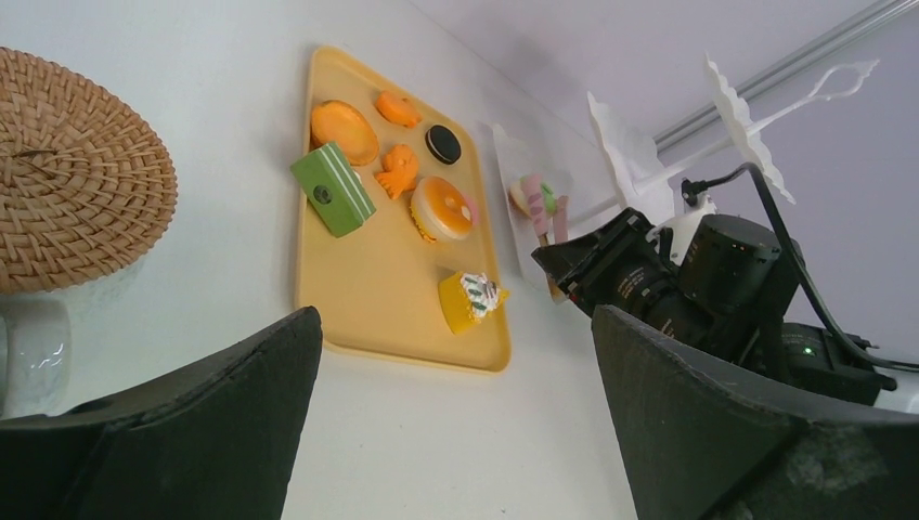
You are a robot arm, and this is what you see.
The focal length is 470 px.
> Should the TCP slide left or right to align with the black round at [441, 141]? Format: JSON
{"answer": "left"}
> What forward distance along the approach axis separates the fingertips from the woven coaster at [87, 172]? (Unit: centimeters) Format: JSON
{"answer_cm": 5.7}
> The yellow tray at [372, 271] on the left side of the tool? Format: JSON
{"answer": true}
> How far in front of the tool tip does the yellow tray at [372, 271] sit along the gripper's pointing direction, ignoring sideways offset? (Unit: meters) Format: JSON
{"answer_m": 0.156}
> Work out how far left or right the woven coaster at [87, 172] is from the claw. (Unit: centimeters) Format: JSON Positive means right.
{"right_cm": -14.0}
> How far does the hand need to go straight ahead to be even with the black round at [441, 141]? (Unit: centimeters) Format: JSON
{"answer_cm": 35.7}
